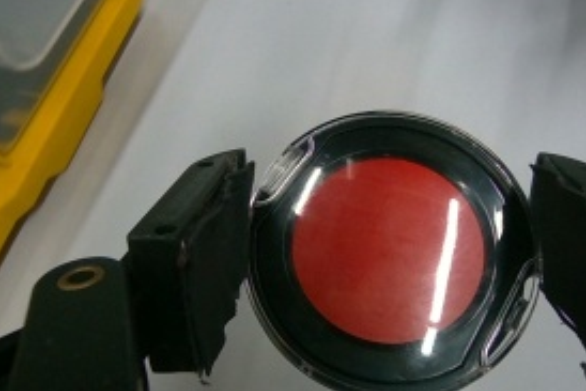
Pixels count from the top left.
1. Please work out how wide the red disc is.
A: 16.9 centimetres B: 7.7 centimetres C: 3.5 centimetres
C
